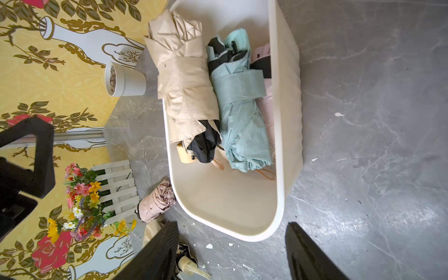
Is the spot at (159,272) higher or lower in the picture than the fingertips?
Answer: lower
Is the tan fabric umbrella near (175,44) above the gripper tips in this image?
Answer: yes
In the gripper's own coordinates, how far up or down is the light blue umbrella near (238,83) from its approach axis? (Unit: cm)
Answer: 6.1 up
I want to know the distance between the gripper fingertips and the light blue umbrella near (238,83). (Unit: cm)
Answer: 14.7
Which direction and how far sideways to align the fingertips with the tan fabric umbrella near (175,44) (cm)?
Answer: 5.8 left
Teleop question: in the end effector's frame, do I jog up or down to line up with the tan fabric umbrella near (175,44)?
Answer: up
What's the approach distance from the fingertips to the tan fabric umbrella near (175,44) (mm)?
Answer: 132
